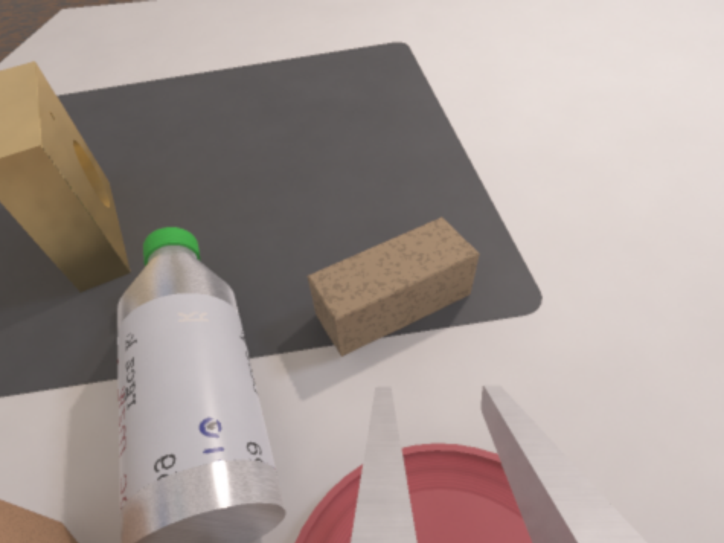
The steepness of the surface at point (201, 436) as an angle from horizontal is 20°.
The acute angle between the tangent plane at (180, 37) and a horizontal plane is 0°.
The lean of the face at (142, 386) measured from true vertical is 70°.
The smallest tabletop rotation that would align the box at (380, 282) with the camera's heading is 65°.
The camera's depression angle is 49°.
